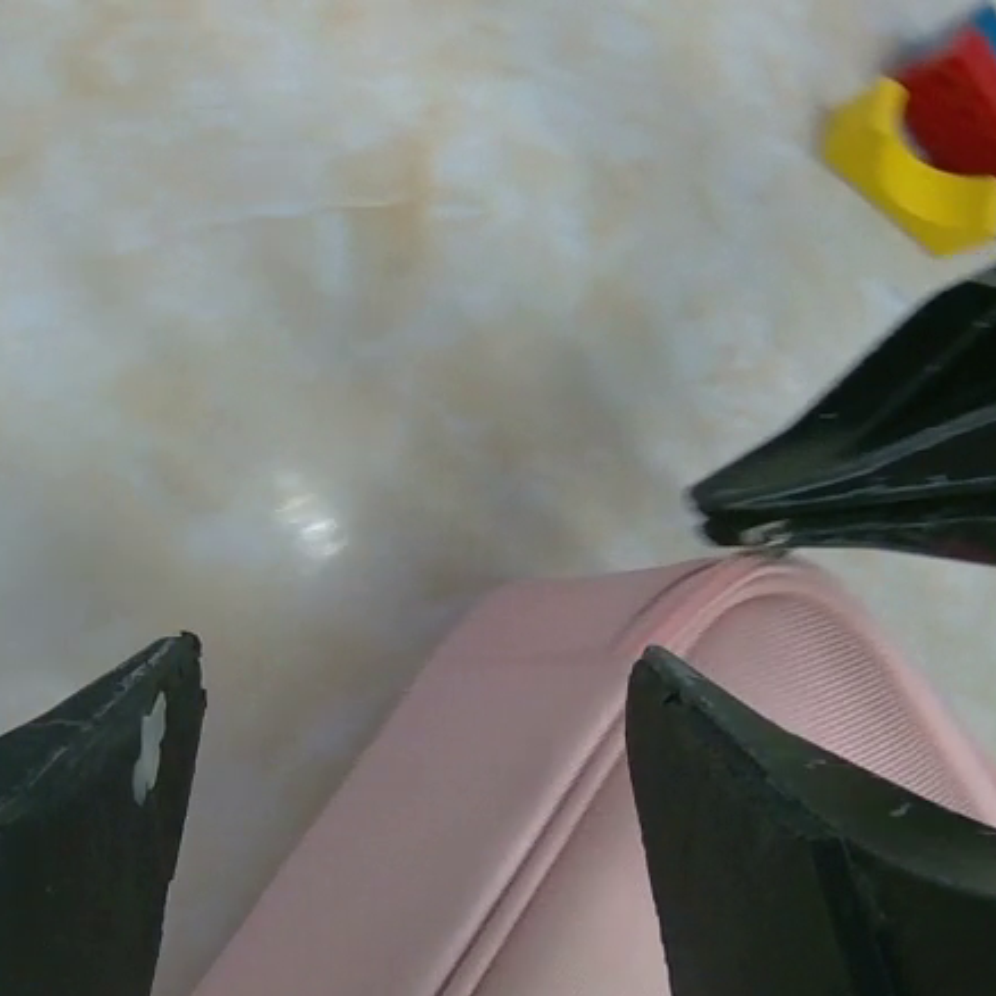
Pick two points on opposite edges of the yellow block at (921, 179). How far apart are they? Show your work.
Physical span ≈ 8.0 cm
Endpoints: (842, 105), (987, 240)
Span in pixels = sqrt((987 - 842)^2 + (240 - 105)^2) = 198 px
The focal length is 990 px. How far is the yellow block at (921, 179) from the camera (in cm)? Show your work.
Distance from the camera = focal length * physical span / span in pixels = 990 * 8.0 / 198 = 40.0 cm
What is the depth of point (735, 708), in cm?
11.4
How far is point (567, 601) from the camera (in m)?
0.237
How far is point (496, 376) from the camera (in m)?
0.296
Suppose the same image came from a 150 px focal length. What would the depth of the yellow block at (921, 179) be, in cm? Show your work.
Distance from the camera = focal length * physical span / span in pixels = 150 * 8.0 / 198 = 6.1 cm
